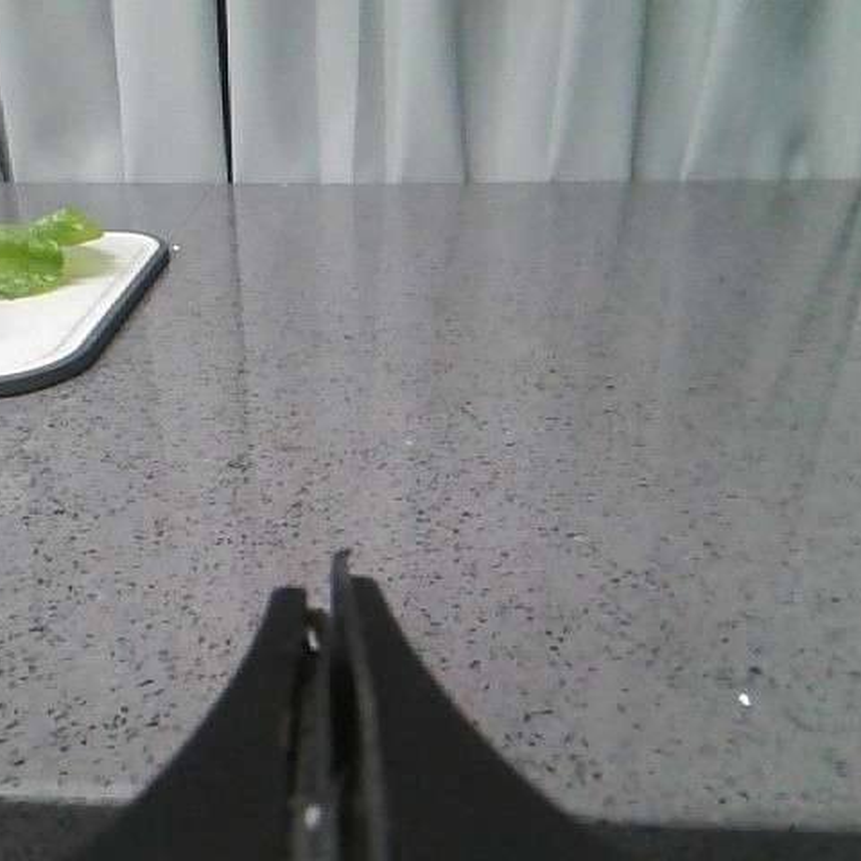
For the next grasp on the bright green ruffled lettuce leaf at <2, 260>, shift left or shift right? left
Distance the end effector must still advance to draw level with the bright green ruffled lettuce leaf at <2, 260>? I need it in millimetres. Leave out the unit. 381
